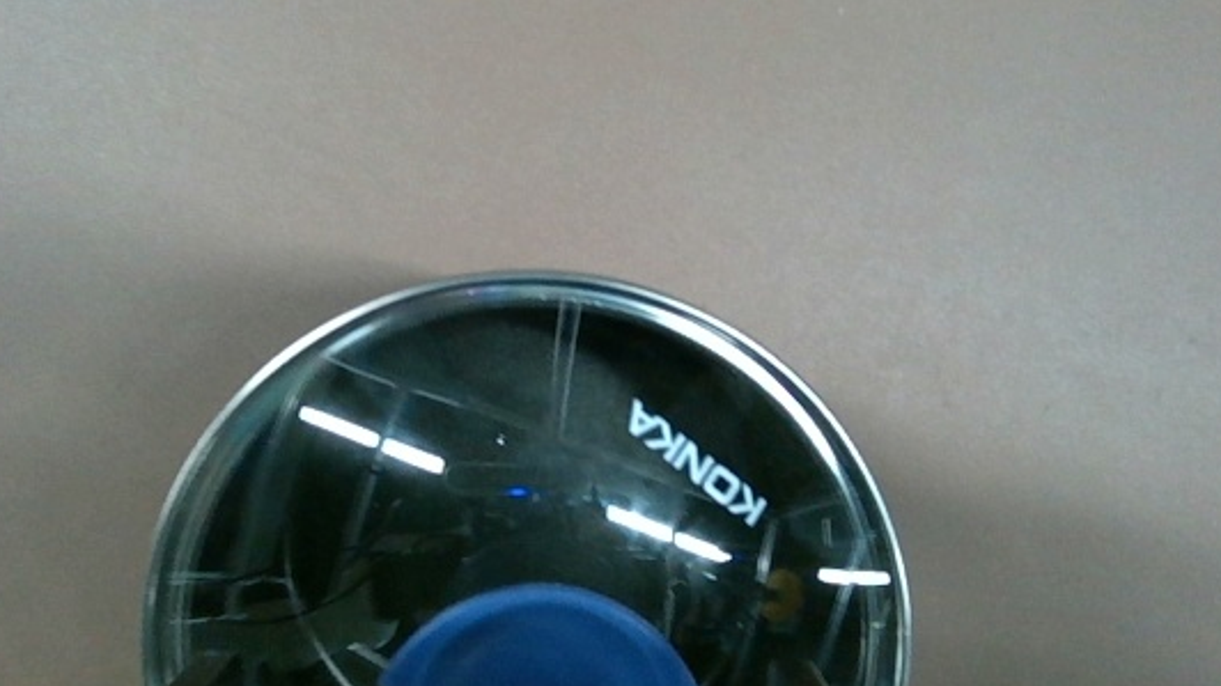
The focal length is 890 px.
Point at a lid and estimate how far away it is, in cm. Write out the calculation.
Location: (476, 434)
Edges: (147, 597), (904, 590)
Apparent size = √((904 − 147)² + (597 − 590)²) = 757 px
Real size ≈ 16.7 cm
Depth = focal length × real size / apparent size = 890 × 16.7 / 757 = 19.6 cm
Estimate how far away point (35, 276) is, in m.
0.269
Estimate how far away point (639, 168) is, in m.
0.275
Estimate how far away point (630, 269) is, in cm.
27.7
